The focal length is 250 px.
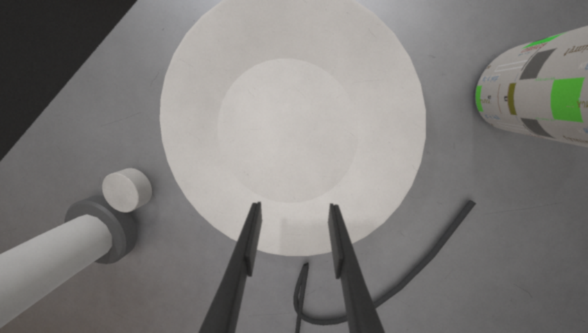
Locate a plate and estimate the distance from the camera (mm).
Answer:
[292,119], 237 mm

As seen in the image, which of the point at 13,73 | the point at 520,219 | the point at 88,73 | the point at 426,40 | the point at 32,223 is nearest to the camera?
the point at 426,40

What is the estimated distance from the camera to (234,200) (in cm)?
26.7

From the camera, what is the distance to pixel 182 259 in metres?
0.32

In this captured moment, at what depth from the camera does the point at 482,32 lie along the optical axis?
7.65 inches

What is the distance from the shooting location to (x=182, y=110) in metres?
0.24

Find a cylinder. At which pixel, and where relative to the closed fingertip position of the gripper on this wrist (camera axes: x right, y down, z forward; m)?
(127, 189), offset (-0.188, -0.001, 0.130)

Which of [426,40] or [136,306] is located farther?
[136,306]

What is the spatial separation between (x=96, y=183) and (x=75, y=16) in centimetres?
146.8

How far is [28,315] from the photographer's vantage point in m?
0.42

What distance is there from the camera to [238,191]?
26.7 centimetres

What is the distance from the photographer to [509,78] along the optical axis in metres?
0.16

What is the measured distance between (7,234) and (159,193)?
28.7 cm

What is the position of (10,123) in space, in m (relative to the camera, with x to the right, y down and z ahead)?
(-1.728, -0.260, 1.500)

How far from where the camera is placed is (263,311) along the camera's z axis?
1.033 ft

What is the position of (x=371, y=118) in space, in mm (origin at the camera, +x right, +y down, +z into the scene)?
(69, -42, 220)

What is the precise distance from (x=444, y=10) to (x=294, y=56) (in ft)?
0.41

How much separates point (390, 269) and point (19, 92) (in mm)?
2116
